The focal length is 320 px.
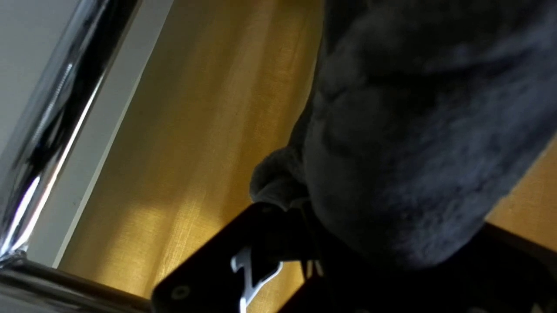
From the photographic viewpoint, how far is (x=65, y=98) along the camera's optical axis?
6.27 inches

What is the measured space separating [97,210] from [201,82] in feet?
1.677

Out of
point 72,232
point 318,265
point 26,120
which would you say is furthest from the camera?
point 72,232

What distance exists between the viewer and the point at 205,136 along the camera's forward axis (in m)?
1.018

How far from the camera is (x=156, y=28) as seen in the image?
105.2 centimetres

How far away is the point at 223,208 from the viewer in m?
0.986

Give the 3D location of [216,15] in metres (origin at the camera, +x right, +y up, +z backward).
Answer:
(-0.219, 0.479, -1.076)

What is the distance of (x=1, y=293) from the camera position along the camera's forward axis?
137 mm

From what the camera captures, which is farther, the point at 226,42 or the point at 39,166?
the point at 226,42

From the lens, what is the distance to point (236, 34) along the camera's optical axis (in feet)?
3.514

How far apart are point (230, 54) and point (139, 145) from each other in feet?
1.360

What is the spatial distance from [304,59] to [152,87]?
511 mm

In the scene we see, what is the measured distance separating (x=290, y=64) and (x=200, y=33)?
1.044ft

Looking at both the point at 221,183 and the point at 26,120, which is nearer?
the point at 26,120

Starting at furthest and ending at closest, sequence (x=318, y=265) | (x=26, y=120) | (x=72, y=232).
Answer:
1. (x=72, y=232)
2. (x=26, y=120)
3. (x=318, y=265)

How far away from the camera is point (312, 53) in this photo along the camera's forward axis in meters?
1.089

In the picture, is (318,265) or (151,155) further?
(151,155)

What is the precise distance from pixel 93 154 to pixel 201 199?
365 millimetres

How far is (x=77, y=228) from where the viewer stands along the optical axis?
97.1 cm

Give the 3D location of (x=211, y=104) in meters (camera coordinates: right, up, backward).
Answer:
(-0.225, 0.175, -1.035)

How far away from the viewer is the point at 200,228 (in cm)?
96.8

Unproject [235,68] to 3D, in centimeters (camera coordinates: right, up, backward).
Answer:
(-15.2, 29.7, -105.7)

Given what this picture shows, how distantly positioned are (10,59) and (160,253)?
2.390 ft
